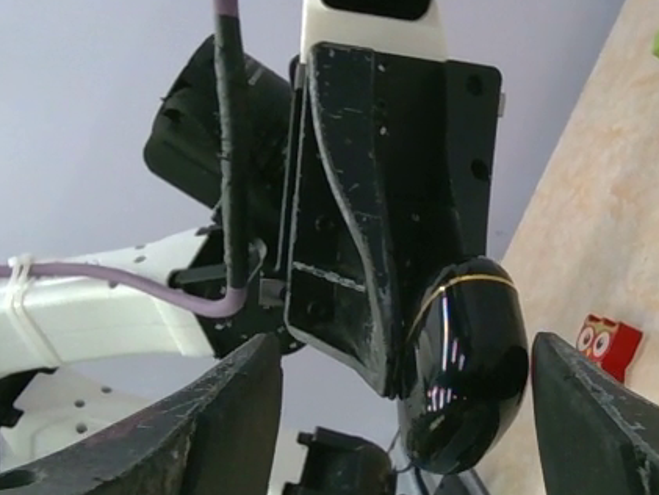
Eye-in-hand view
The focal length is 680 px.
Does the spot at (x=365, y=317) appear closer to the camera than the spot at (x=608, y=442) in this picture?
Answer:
Nope
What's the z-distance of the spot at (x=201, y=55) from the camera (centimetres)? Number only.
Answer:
31.5
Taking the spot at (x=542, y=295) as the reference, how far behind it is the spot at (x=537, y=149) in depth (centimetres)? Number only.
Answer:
18.0
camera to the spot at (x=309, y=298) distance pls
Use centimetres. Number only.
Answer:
23.8
